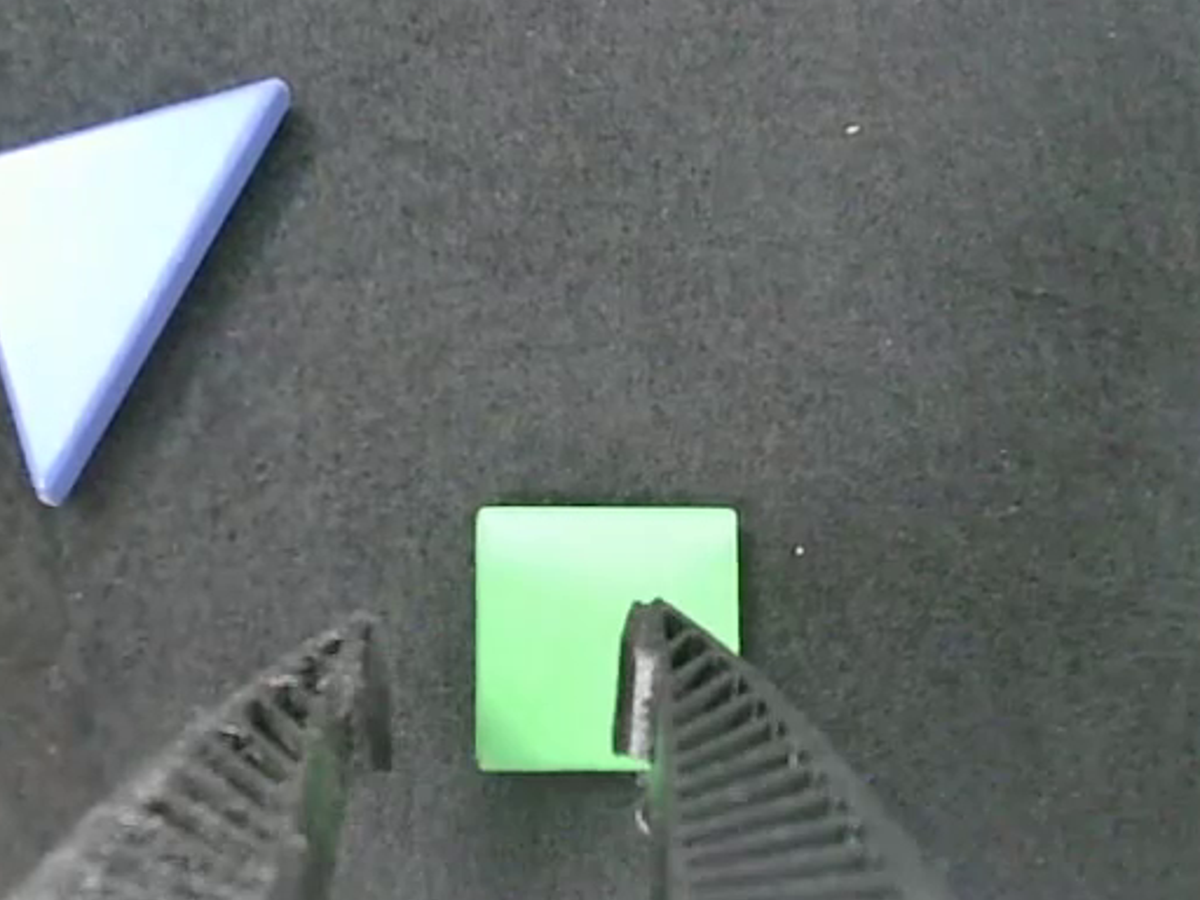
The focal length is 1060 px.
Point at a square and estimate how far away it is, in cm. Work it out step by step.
Location: (603, 629)
Endpoints: (607, 507), (607, 772)
Size in pixels = 772 − 507 = 265 px
Actual size ≈ 3.6 cm
Distance from the camera = focal length × actual size / size in pixels = 1060 × 3.6 / 265 = 14.4 cm
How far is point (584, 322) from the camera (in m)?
0.155
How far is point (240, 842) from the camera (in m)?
0.091
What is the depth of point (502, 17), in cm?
15.8
